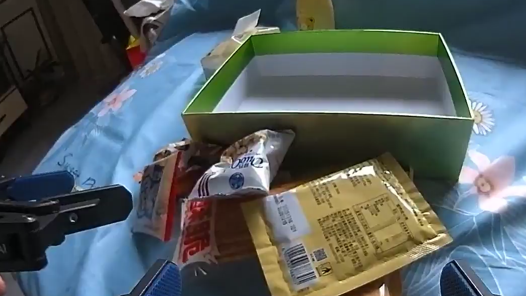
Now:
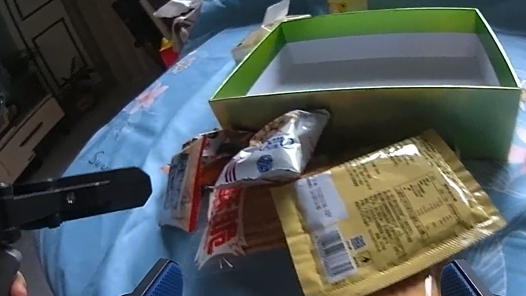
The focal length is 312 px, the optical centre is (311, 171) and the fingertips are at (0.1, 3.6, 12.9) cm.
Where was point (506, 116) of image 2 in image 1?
[459, 141]
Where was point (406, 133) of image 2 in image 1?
[365, 155]
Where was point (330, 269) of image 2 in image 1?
[296, 278]
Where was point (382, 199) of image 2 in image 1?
[342, 217]
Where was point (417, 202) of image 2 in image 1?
[372, 220]
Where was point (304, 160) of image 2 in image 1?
[271, 177]
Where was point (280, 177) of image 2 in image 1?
[250, 194]
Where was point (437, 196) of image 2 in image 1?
[390, 215]
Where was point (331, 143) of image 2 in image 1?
[295, 161]
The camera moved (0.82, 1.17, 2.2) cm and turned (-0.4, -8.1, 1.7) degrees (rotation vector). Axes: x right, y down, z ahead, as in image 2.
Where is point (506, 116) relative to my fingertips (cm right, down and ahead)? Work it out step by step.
Same point in image 1: (459, 141)
Lens distortion: too large to triangulate
Depth by eye ≈ 20.0 cm
Right of the camera ≈ 14.8 cm
Down from the camera ≈ -4.2 cm
Offset = (right, down, depth) - fingertips = (14.8, -4.2, 20.0) - (0.1, 3.6, 12.9) = (14.7, -7.8, 7.1) cm
Between the fingers? no
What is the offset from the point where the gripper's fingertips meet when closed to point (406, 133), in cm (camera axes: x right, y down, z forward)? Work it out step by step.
Same point in image 1: (365, 155)
Lens distortion: small
Without the rotation = (365, 155) rotated by (0.4, 8.1, -1.7) degrees = (411, 150)
Shift in y = 150 - 133 = 17 px
Pixels from centre = 150 - 171 = -21 px
Depth = (focal length × move down - pixels from centre × move ahead) / shift = (312 × 1.17 - (-21) × 2.2) / 17 = (365.04 - (-46.2)) / 17 = 411.24 / 17 = 24.2 cm
Right of the camera ≈ 7.7 cm
Down from the camera ≈ -3.1 cm
Offset = (right, down, depth) - fingertips = (7.7, -3.1, 24.2) - (0.1, 3.6, 12.9) = (7.6, -6.7, 11.3) cm
Between the fingers? no
